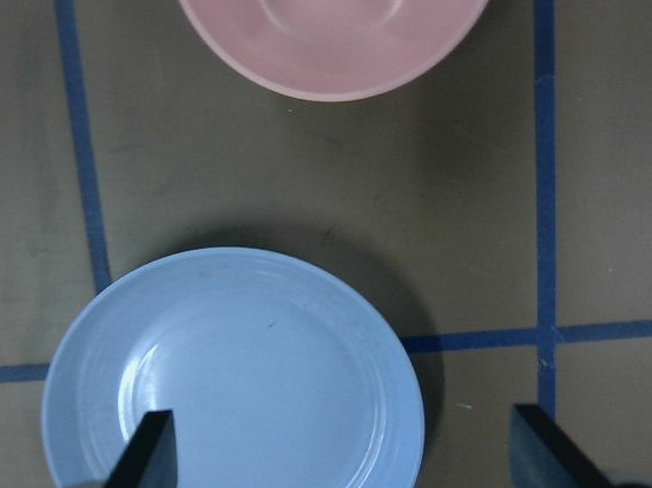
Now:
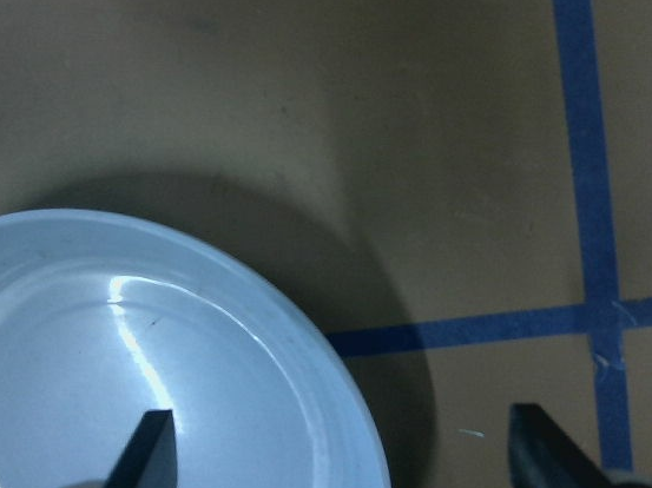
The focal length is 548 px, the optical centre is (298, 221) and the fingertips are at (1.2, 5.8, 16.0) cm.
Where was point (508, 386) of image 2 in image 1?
[489, 376]
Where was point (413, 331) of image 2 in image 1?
[436, 340]
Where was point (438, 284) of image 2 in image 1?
[454, 311]
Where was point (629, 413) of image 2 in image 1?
[555, 394]
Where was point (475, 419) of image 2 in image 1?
[467, 396]
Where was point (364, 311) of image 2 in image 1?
[409, 325]
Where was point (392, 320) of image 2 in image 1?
[424, 332]
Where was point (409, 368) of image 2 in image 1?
[431, 363]
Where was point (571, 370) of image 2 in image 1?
[525, 367]
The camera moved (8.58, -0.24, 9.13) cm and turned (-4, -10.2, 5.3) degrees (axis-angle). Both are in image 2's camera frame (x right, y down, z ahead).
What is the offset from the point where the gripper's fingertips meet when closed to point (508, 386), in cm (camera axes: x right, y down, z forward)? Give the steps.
Match in image 1: (489, 376)
Lens distortion: small
With the camera's turn undone = (489, 376) rotated by (4, 10.2, -5.3) degrees = (616, 323)
Disparity in x = 616 - 508 = 108 px
Pixels from centre = 616 - 298 = 318 px
Depth = (focal length · move right - pixels from centre · move ahead) / disparity = (548 · 8.58 - 318 · 9.13) / 108 = (4701.84 - 2903.34) / 108 = 1798.5 / 108 = 16.7 cm
Right of the camera = (x - centre x) · depth / focal length = (508 - 298) · 16.7 / 548 = 6.4 cm
Down from the camera = (y - centre y) · depth / focal length = (386 - 221) · 16.7 / 548 = 5.0 cm
Offset = (right, down, depth) - fingertips = (6.4, 5.0, 16.7) - (1.2, 5.8, 16.0) = (5.2, -0.8, 0.7) cm
If I closed now, would that point be between the fingertips? no
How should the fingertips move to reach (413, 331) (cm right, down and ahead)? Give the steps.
Match in image 1: (436, 340)
Lens distortion: small
With the camera's turn undone = (436, 340) rotated by (4, 10.2, -5.3) degrees = (553, 288)
Disparity in x = 553 - 413 = 140 px
Pixels from centre = 553 - 298 = 255 px
Depth = (focal length · move right - pixels from centre · move ahead) / disparity = (548 · 8.58 - 255 · 9.13) / 140 = (4701.84 - 2328.15) / 140 = 2373.69 / 140 = 17.0 cm
Right of the camera = (x - centre x) · depth / focal length = (413 - 298) · 17.0 / 548 = 3.6 cm
Down from the camera = (y - centre y) · depth / focal length = (331 - 221) · 17.0 / 548 = 3.4 cm
Offset = (right, down, depth) - fingertips = (3.6, 3.4, 17.0) - (1.2, 5.8, 16.0) = (2.4, -2.4, 1.0) cm
If I closed now, would that point be between the fingertips? no
